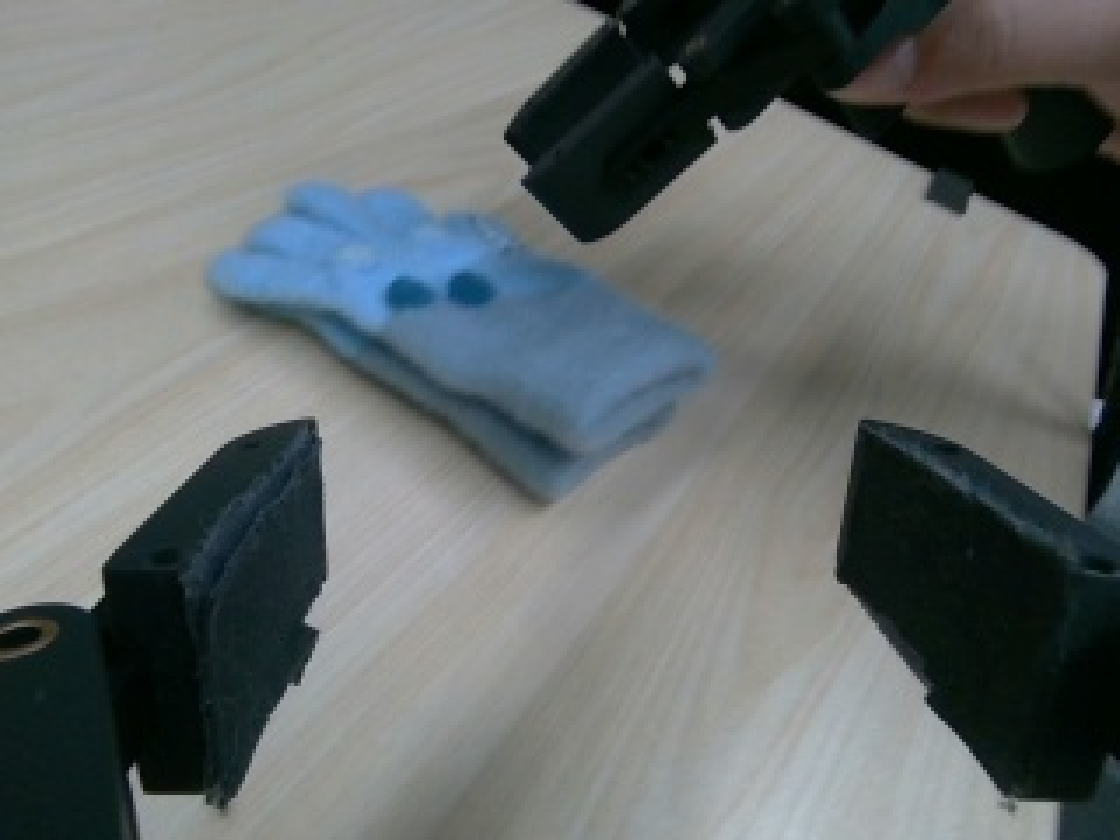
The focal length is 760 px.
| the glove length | 13.3 cm |
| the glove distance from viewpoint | 20.0 cm |
